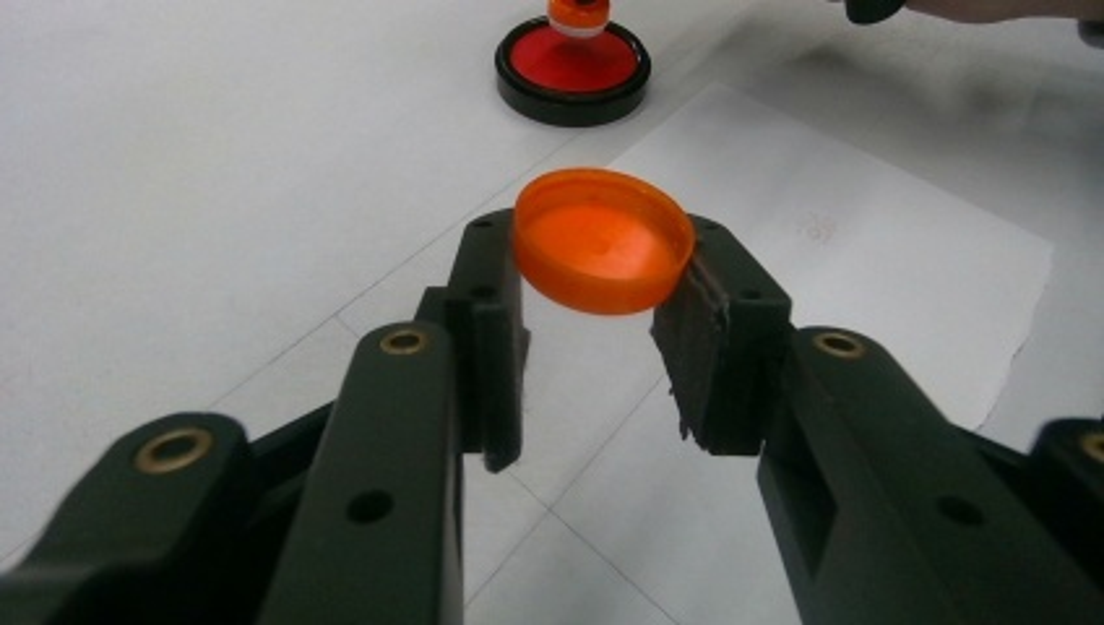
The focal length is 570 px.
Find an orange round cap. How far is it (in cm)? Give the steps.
Pixel: (602, 240)
Edges: (513, 213), (685, 270)
Size in the image = sqrt((685 - 513)^2 + (270 - 213)^2) = 181 px
True size ≈ 3.3 cm
Distance from the camera = focal length * true size / size in the image = 570 * 3.3 / 181 = 10.4 cm
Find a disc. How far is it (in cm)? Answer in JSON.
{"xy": [568, 69], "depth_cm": 24.5}
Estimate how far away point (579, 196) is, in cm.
11.0
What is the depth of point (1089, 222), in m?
0.221
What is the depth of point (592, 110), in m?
0.234
